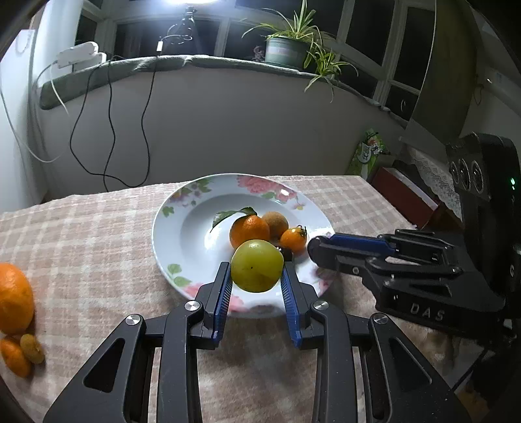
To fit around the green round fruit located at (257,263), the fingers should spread 2.9 centimeters.
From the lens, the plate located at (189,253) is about 16.7 centimeters away.
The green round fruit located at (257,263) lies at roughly 10.5 centimeters from the camera.
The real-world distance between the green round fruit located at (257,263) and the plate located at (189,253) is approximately 8.7 centimeters.
